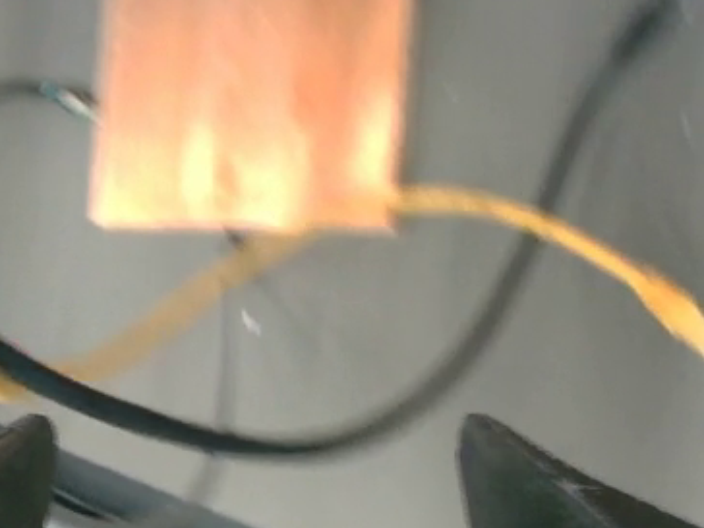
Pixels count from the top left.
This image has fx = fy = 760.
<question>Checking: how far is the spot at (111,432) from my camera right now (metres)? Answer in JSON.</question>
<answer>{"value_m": 0.500}</answer>
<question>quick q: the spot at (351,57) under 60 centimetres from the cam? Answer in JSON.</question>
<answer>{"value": true}</answer>
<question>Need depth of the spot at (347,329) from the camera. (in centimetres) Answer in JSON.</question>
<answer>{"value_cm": 41.4}</answer>
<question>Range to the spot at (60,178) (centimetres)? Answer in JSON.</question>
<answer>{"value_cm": 53.8}</answer>
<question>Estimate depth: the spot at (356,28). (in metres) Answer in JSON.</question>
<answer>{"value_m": 0.412}</answer>
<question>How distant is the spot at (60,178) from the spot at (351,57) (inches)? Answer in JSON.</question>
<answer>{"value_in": 9.8}</answer>
